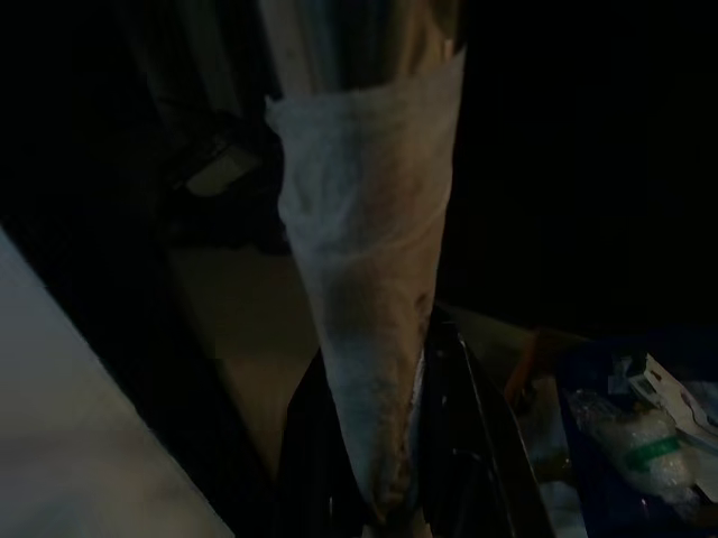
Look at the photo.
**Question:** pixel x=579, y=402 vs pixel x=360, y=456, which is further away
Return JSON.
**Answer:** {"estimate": "pixel x=579, y=402"}

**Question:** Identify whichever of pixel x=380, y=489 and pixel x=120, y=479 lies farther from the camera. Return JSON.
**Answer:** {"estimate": "pixel x=120, y=479"}

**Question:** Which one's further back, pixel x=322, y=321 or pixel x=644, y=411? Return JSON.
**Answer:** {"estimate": "pixel x=644, y=411"}

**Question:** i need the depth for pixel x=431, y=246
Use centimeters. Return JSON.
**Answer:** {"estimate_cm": 6}

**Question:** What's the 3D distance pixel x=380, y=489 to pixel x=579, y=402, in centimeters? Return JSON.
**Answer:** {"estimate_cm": 63}

